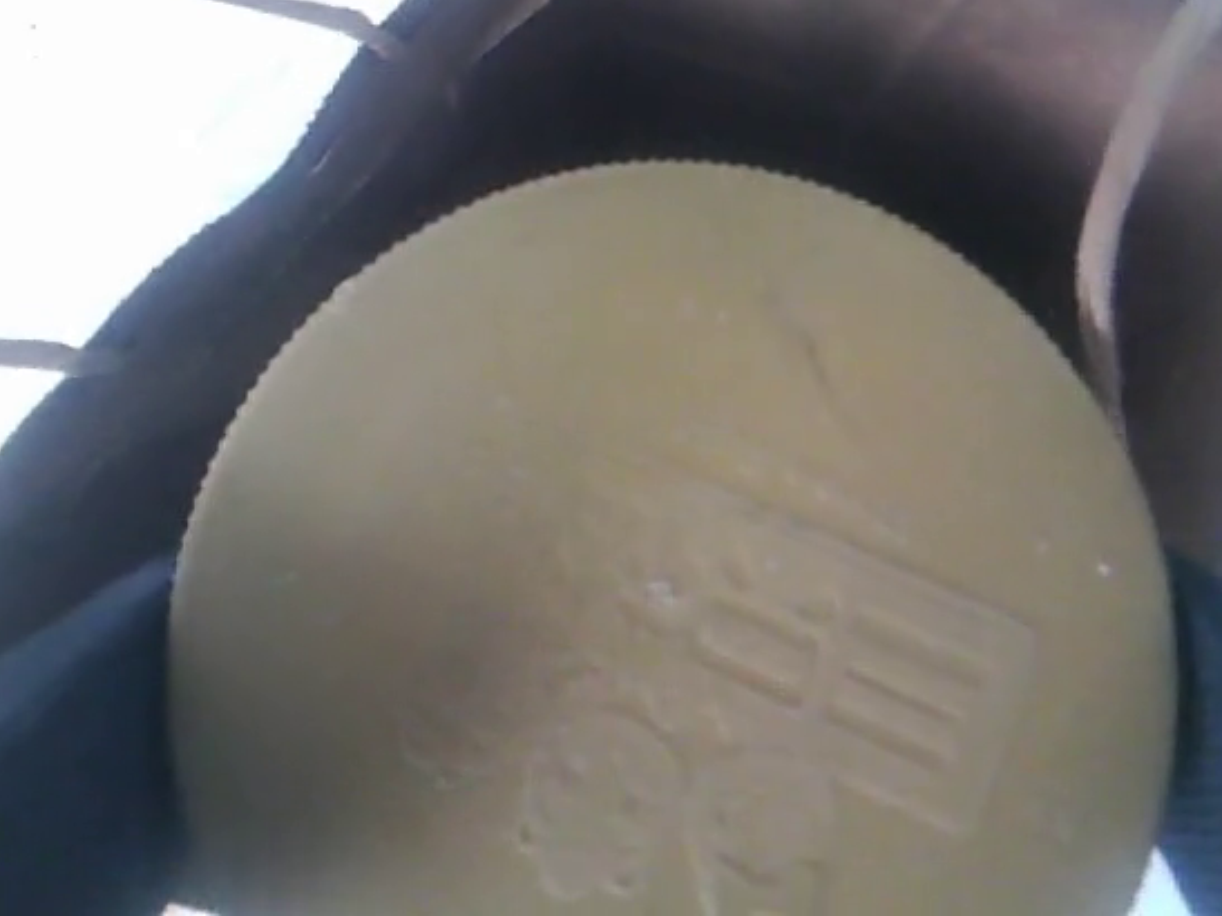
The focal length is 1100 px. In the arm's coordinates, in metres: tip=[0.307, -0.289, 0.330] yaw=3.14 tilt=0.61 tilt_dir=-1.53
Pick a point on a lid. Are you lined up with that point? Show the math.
Lid: pixel (617, 514)
Going straight down, the gripper lands at: (674, 623)
Offset right in the picture ~ -0.004 m
Offset up in the picture ~ 0.010 m
Picture right, in the arm's axes = (cos(yaw), sin(yaw)) = (cos(3.14), sin(3.14)) = (-1.000, 0.002)
Picture up, in the arm's axes = (-sin(yaw), cos(yaw)) = (-0.002, -1.000)
Move = offset right * picture right + offset up * picture up = -0.004 * (-1.000, 0.002) + 0.010 * (-0.002, -1.000) = (0.004, -0.010) m
Target = tip + move = (0.307, -0.289) + (0.004, -0.010) = (0.311, -0.299) m
Length of the move = sqrt(0.004**2 + (-0.010)**2) = 0.011 m
Lined up (within 0.02 m)? 0.011 < 0.02, so yes
